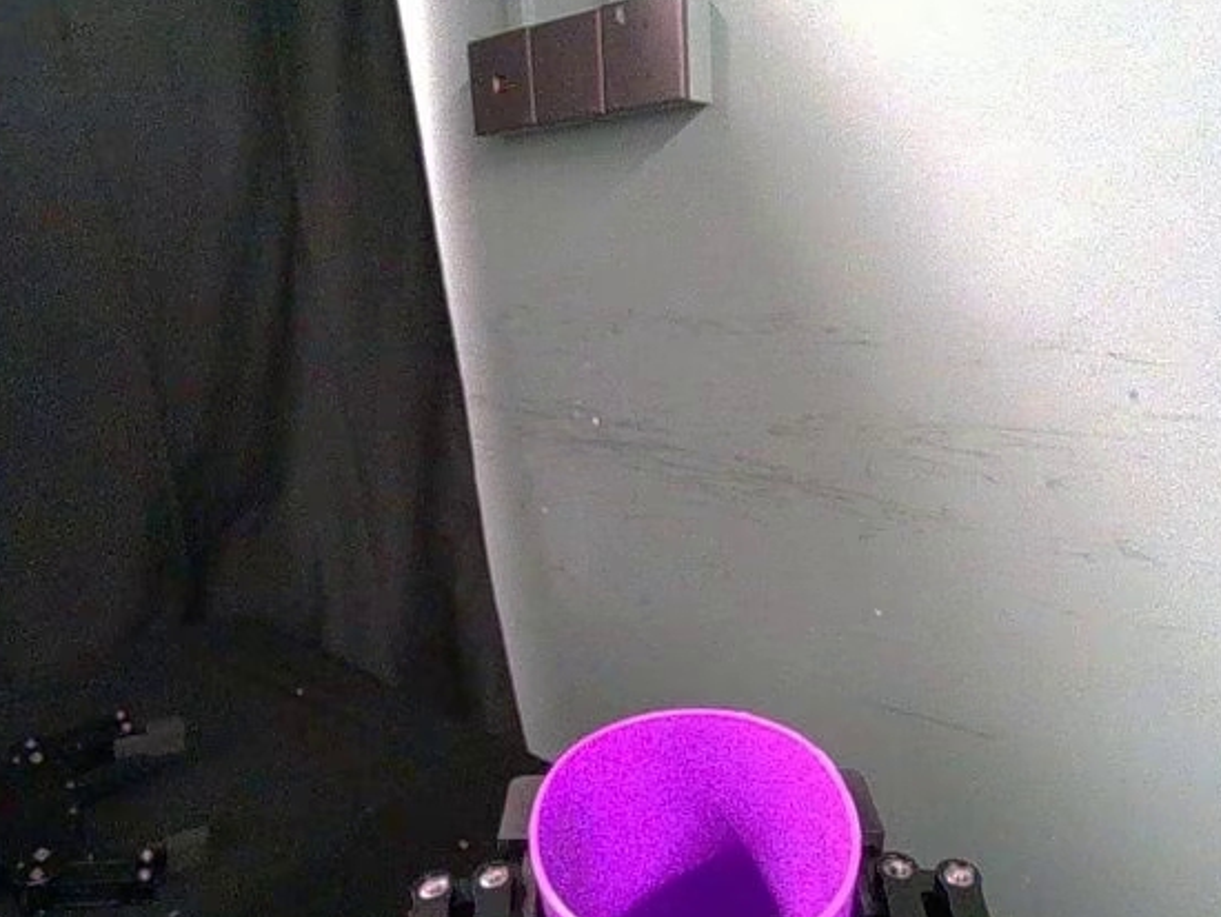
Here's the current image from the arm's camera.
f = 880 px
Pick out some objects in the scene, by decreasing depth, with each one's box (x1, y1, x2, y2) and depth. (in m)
brown wall switch: [468, 29, 535, 135], 0.846 m
brown wall switch: [528, 9, 604, 127], 0.796 m

